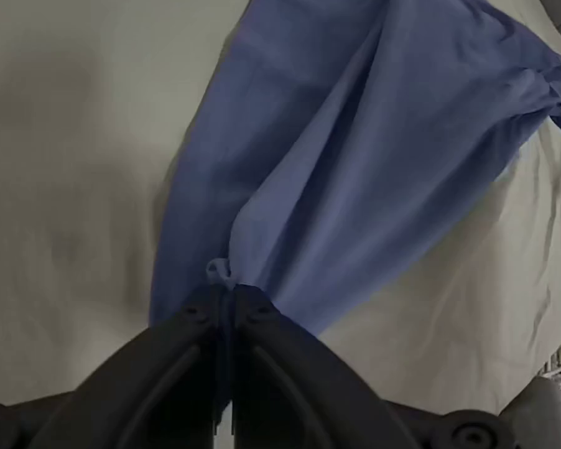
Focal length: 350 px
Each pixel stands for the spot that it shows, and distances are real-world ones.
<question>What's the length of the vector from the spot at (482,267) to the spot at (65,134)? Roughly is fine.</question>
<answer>12 inches</answer>
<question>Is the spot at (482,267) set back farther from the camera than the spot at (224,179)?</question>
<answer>yes</answer>
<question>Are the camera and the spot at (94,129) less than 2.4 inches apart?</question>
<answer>no</answer>
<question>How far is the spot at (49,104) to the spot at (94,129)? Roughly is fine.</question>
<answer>1 inch</answer>
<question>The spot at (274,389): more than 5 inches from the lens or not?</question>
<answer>no</answer>
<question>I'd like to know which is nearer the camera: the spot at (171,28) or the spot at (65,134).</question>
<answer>the spot at (65,134)</answer>
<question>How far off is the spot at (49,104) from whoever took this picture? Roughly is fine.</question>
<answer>5 inches</answer>
